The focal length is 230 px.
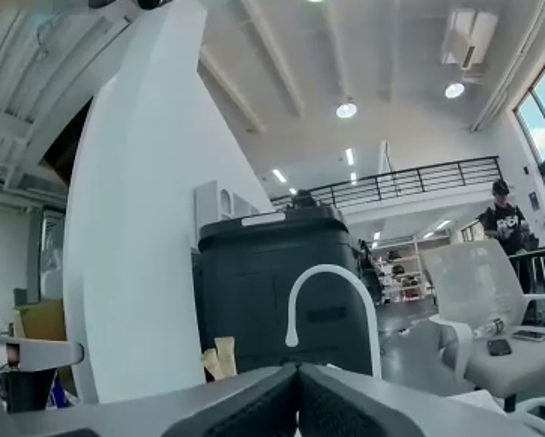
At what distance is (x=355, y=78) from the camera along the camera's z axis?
185.47 inches

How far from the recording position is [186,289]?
633 mm

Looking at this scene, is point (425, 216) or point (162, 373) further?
point (425, 216)

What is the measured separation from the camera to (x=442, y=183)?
4.689 metres

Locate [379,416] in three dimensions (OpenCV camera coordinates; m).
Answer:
(0.030, 0.058, 0.046)

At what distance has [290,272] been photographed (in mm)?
661

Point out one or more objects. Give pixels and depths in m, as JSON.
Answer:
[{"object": "white faucet", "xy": [332, 271], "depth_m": 0.419}]

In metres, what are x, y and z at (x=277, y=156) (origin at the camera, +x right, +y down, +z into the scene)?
(0.109, -1.697, 6.244)

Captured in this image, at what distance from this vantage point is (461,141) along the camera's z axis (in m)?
4.656

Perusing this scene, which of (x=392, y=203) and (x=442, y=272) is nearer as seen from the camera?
(x=442, y=272)

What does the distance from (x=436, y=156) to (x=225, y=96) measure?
5251 millimetres

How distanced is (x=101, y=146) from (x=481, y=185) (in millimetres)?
6602

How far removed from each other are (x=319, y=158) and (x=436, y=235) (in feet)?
13.029

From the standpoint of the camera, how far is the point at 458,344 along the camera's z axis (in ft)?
1.593

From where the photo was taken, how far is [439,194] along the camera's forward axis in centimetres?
457.4

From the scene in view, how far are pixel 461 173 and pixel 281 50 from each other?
497.6 cm

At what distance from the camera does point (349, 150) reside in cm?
574.0
